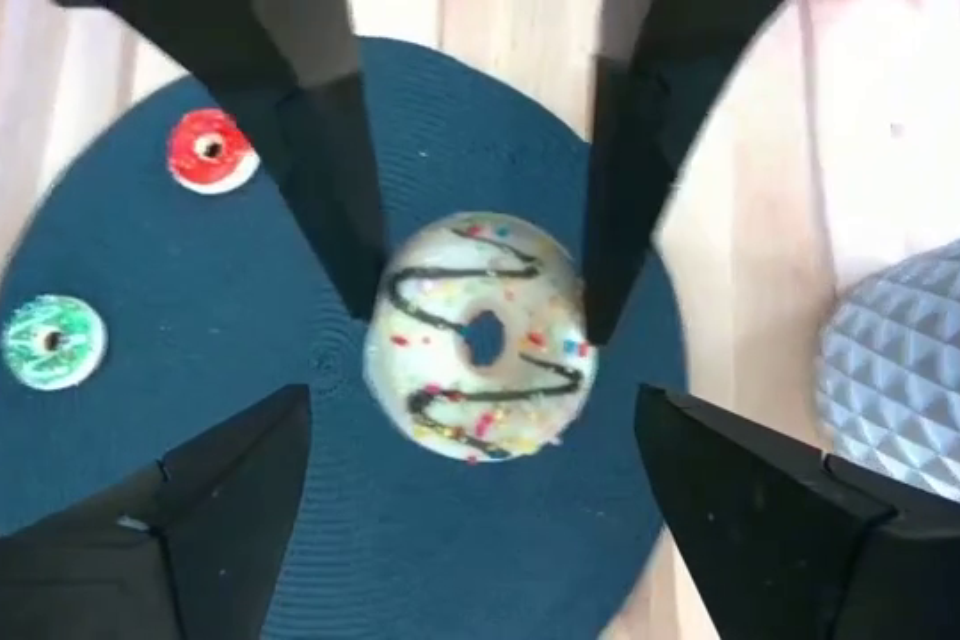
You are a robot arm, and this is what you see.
Q1. Facing the camera, which way do I nudge the cream donut @ <480, 264> so it gets nearer the red donut @ <212, 159>, my right or left?
A1. right

Q2. Tap the red donut @ <212, 159> on its right side, camera view. Does the red donut @ <212, 159> end up closer or farther, relative to the cream donut @ <480, 264>?
A2. farther

